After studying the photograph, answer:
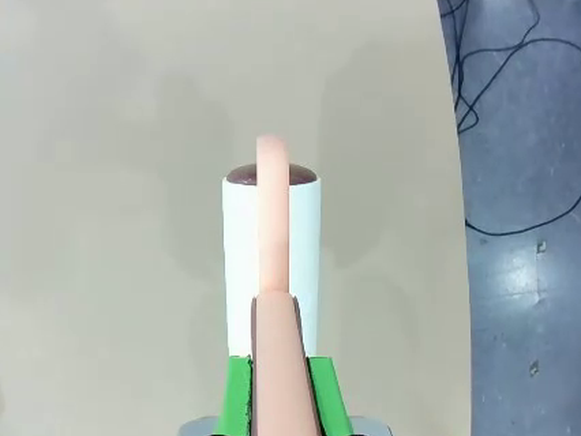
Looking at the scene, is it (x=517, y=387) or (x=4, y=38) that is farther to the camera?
(x=517, y=387)

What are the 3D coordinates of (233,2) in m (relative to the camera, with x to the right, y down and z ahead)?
(-0.043, -0.164, 0.350)

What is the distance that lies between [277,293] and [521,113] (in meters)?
1.062

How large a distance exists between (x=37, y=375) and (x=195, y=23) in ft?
1.115

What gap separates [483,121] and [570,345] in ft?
1.940

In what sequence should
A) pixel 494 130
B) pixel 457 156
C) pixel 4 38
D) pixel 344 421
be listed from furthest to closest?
pixel 494 130
pixel 4 38
pixel 457 156
pixel 344 421

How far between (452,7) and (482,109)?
0.253m

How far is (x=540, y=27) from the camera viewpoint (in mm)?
1019

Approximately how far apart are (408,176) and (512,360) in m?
0.951

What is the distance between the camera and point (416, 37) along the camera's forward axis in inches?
13.23

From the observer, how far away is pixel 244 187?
195 millimetres

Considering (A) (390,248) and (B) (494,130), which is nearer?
(A) (390,248)

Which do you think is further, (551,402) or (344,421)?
(551,402)

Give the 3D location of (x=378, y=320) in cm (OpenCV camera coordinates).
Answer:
(6.5, 7.6, 35.6)

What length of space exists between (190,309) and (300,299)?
0.653ft

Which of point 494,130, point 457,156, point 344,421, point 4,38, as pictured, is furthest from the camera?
point 494,130

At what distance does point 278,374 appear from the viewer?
0.418 feet

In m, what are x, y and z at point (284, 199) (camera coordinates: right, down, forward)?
(-0.002, -0.007, 0.179)

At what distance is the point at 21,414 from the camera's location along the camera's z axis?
41.3cm

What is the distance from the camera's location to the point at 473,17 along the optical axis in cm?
104.3

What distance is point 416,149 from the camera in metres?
0.343

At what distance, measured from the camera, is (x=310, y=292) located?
201mm

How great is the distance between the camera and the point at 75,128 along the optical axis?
14.85 inches
